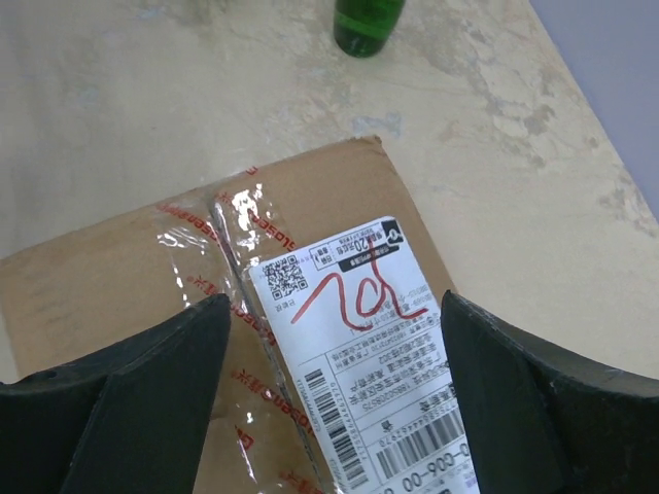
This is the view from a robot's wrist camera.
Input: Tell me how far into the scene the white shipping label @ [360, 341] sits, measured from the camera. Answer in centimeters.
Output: Looks like 18.5 cm.
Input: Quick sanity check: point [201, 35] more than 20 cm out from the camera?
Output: Yep
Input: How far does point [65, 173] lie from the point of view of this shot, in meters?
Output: Roughly 0.363 m from the viewpoint.
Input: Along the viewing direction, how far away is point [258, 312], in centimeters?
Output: 17.4 cm, roughly.
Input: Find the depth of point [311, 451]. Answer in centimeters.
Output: Close to 16.8 cm.
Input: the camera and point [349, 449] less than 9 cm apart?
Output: Nope
